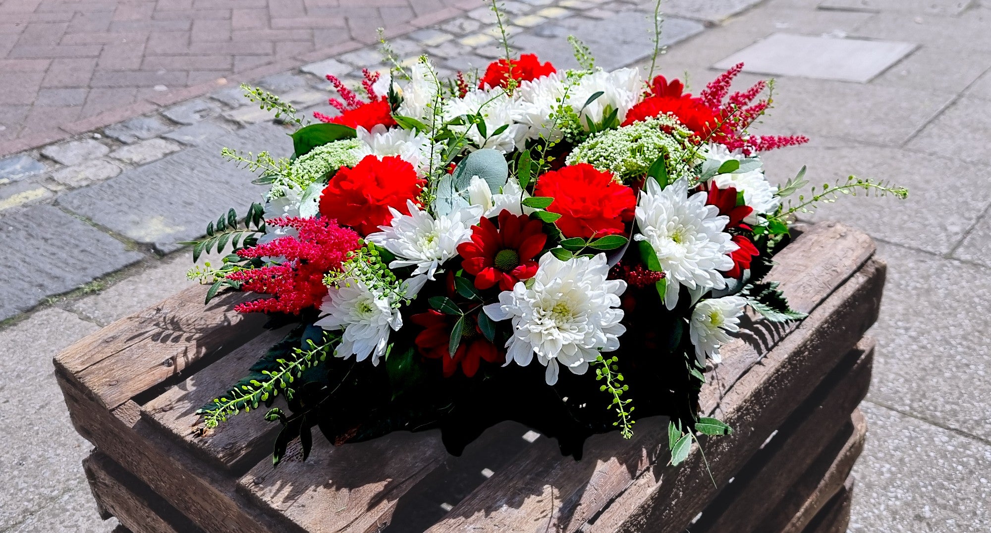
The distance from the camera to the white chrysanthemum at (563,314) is 79 centimeters.
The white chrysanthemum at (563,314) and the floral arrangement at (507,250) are 6 centimeters apart.
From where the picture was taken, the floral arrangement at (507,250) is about 80 centimeters away.
